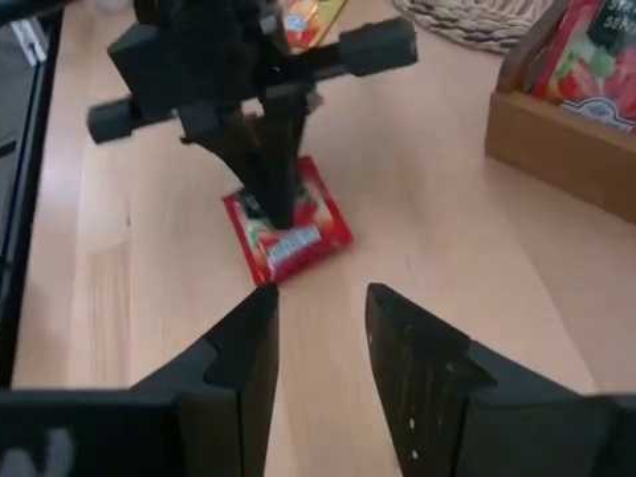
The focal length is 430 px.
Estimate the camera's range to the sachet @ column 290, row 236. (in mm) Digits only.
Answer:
255
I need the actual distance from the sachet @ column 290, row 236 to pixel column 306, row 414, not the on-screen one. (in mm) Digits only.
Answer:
98
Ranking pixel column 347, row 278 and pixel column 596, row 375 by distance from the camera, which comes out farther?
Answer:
pixel column 347, row 278
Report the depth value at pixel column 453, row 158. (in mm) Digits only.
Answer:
263
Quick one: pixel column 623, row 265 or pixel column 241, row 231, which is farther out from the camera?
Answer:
pixel column 241, row 231
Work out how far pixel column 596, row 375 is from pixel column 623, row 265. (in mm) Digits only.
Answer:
55
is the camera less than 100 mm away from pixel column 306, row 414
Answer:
no
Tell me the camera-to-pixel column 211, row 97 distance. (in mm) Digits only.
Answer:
186
